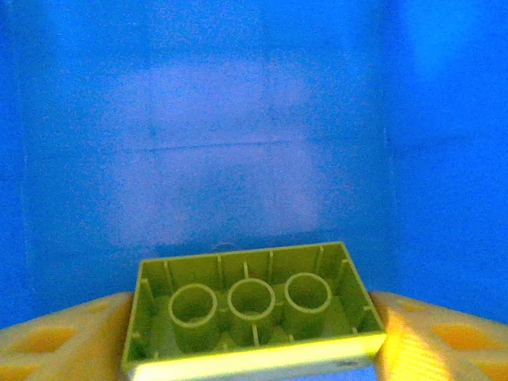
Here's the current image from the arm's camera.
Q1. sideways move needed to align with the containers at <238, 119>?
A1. 0.4 cm to the left.

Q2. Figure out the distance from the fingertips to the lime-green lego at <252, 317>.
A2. 1.5 cm.

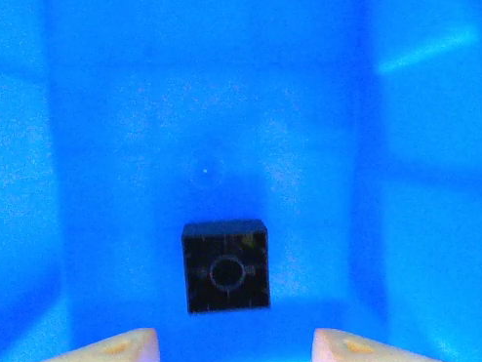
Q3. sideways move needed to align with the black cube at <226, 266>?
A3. 0.3 cm to the left.

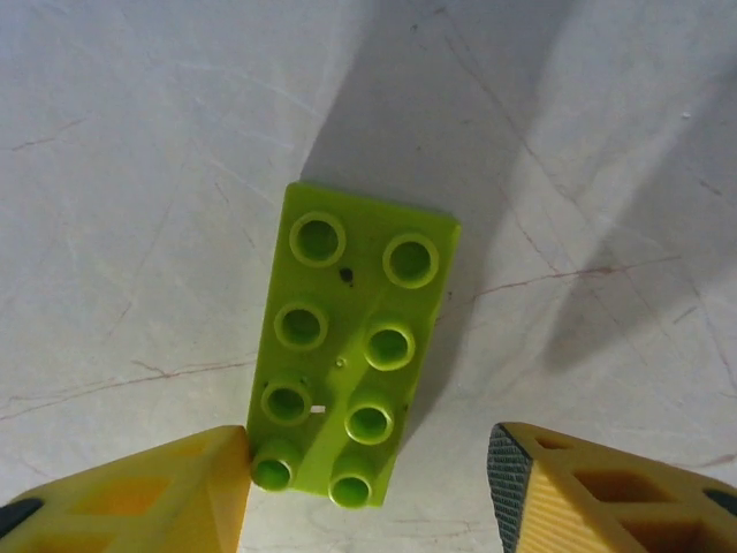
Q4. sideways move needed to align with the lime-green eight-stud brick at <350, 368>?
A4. 0.4 cm to the left.

